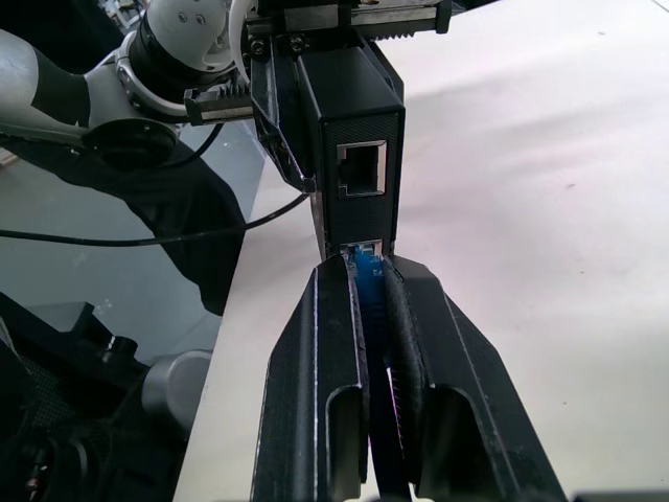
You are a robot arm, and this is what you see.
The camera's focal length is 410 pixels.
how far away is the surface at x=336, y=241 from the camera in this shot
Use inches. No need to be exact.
4 inches or so.
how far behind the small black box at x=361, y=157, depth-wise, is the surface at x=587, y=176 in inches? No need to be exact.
It's 6 inches farther away.
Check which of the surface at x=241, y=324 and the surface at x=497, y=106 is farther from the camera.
The surface at x=497, y=106 is the farther one.
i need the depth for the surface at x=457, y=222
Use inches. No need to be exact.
Looks like 10 inches.
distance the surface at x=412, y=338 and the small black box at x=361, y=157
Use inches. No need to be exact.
About 2 inches apart.
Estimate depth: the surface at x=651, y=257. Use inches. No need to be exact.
Looks like 8 inches.
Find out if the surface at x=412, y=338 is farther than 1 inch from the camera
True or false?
true
